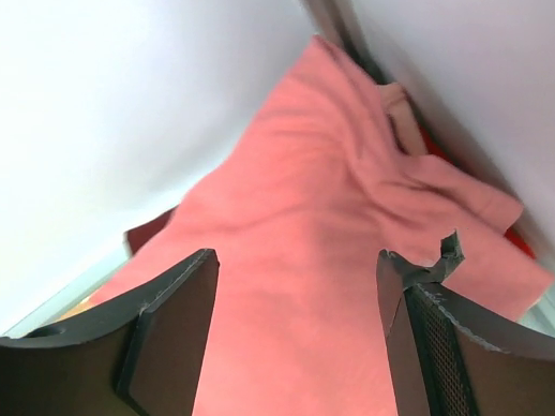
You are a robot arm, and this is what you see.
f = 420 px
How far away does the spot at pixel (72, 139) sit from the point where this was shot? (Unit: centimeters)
Roughly 32.4cm.
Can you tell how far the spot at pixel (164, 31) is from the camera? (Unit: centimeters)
It's about 28.4cm away.
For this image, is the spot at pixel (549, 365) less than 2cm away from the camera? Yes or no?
No
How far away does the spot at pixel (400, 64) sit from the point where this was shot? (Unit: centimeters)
Around 27.1cm.
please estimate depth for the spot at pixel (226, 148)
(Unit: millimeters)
I'd say 430mm.
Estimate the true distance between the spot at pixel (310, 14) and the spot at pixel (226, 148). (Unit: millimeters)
~158mm
